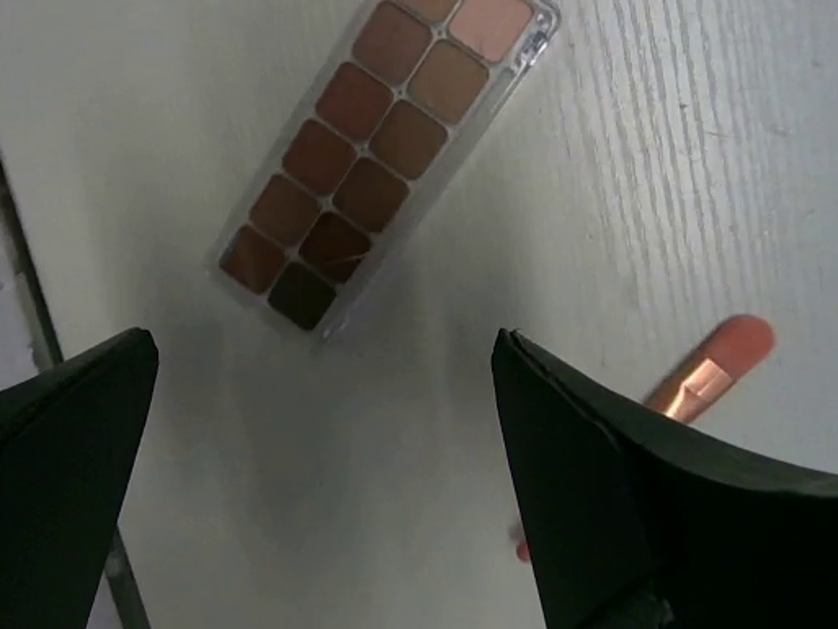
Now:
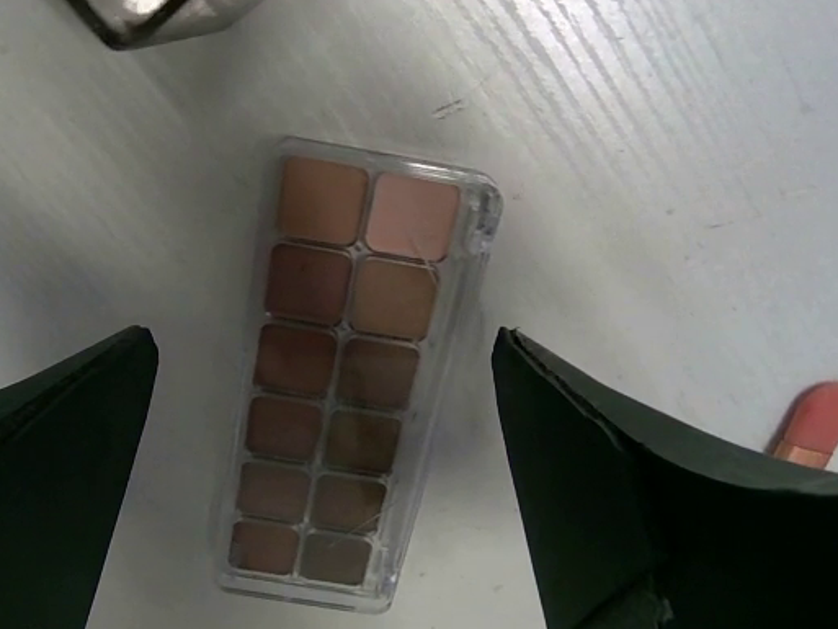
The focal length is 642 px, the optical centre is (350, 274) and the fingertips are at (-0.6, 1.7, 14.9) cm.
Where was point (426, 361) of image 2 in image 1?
[450, 145]
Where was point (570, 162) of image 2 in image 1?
[622, 33]
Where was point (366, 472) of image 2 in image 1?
[362, 224]
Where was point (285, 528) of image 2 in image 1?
[277, 247]
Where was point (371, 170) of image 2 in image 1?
out of view
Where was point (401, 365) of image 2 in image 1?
[430, 138]
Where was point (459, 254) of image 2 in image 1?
[510, 63]
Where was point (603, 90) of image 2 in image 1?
out of view
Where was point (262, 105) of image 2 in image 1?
out of view
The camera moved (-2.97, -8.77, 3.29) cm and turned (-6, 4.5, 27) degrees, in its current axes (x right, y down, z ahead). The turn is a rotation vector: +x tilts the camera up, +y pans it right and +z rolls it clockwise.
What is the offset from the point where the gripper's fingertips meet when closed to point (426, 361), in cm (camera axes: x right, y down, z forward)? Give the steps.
In image 1: (450, 145)
Lens distortion: small
Without the rotation = (450, 145) rotated by (6, -4.5, -27) degrees = (316, 56)
Disparity in y = 56 - 361 = -305 px
Pixels from centre = 56 - 274 = -218 px
Depth = (focal length · move down - pixels from centre · move ahead) / disparity = (642 · (-8.77) - (-218) · 3.29) / (-305) = (-5630.34 - (-717.22)) / (-305) = -4913.12 / (-305) = 16.1 cm
Right of the camera = (x - centre x) · depth / focal length = (426 - 350) · 16.1 / 642 = 1.9 cm
Down from the camera = (y - centre y) · depth / focal length = (361 - 274) · 16.1 / 642 = 2.2 cm
Offset = (right, down, depth) - fingertips = (1.9, 2.2, 16.1) - (-0.6, 1.7, 14.9) = (2.5, 0.5, 1.2) cm
Between the fingers? maybe
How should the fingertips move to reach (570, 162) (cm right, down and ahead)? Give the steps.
In image 1: (622, 33)
Lens distortion: small
Without the rotation = (622, 33) rotated by (6, -4.5, -27) degrees = (422, -129)
Disparity in y = -129 - 162 = -291 px
Pixels from centre = -129 - 274 = -403 px
Depth = (focal length · move down - pixels from centre · move ahead) / disparity = (642 · (-8.77) - (-403) · 3.29) / (-291) = (-5630.34 - (-1325.87)) / (-291) = -4304.47 / (-291) = 14.8 cm
Right of the camera = (x - centre x) · depth / focal length = (570 - 350) · 14.8 / 642 = 5.1 cm
Down from the camera = (y - centre y) · depth / focal length = (162 - 274) · 14.8 / 642 = -2.6 cm
Offset = (right, down, depth) - fingertips = (5.1, -2.6, 14.8) - (-0.6, 1.7, 14.9) = (5.7, -4.3, -0.1) cm
Between the fingers? no
